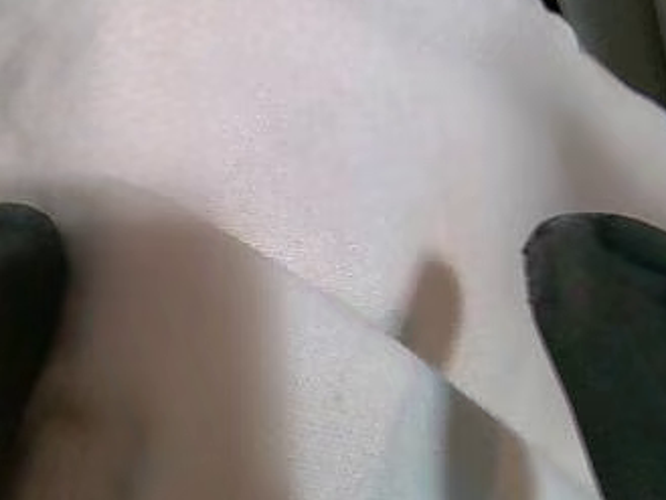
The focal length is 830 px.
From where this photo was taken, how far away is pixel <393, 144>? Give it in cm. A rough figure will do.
It's 14 cm away.
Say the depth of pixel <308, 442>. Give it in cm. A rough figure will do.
The depth is 10 cm.
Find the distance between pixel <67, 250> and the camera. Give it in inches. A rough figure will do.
Estimated at 4 in.
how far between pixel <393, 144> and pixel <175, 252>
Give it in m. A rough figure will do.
I get 0.05 m.
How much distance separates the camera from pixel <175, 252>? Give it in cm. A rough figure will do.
That's 10 cm.
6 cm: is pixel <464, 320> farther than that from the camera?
yes
